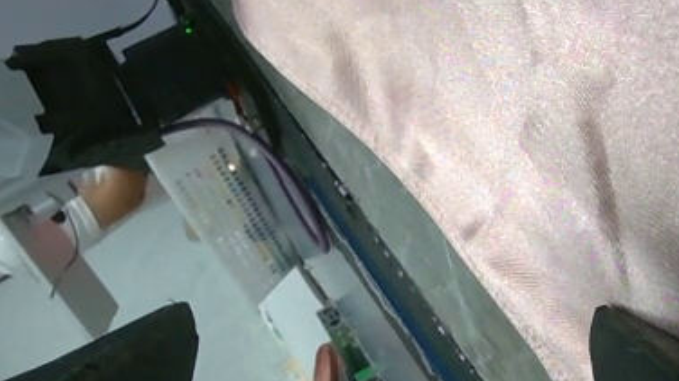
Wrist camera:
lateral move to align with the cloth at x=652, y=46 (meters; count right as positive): 0.04
